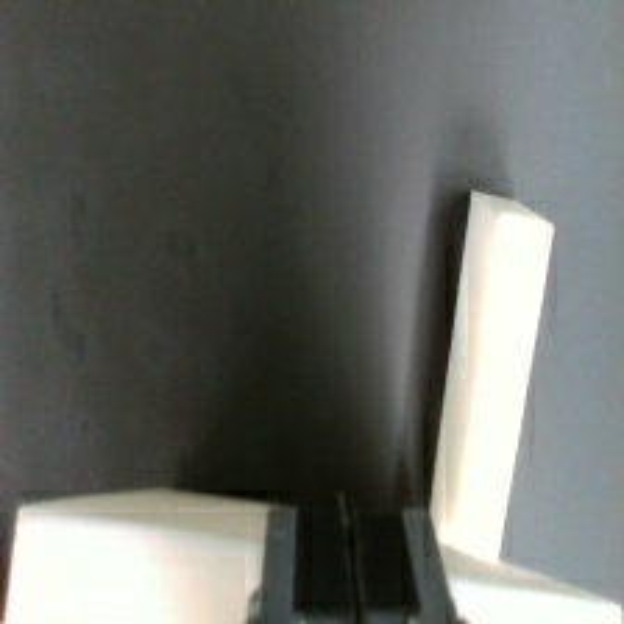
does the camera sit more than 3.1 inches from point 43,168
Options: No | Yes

Yes

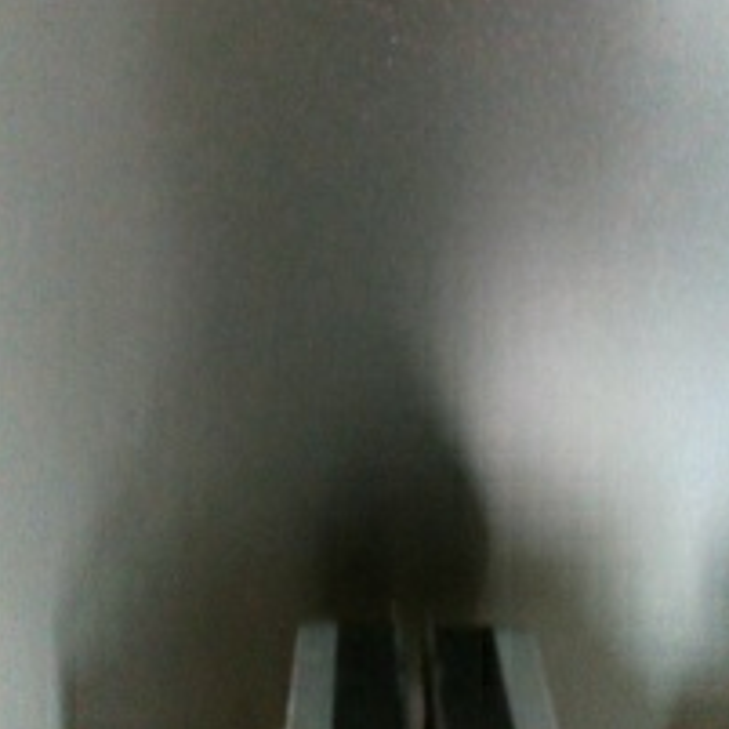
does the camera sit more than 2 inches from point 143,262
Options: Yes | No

Yes

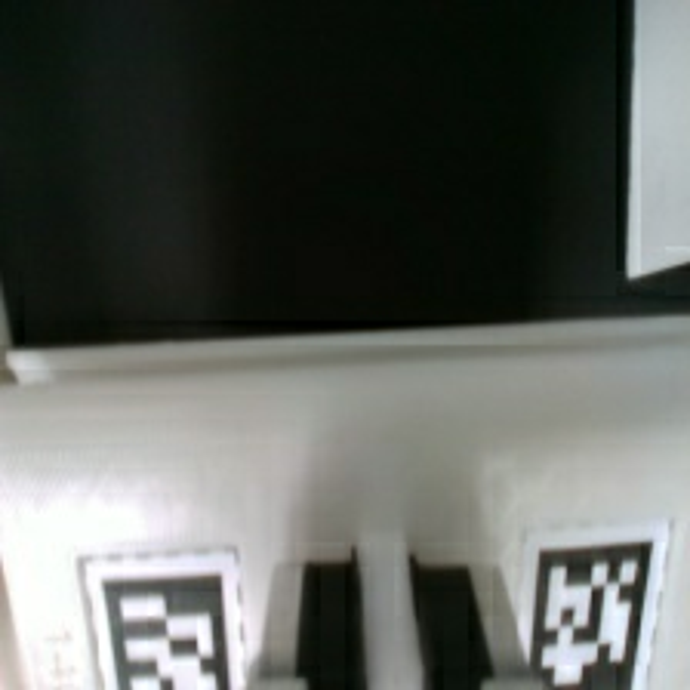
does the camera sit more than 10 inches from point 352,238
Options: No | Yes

No

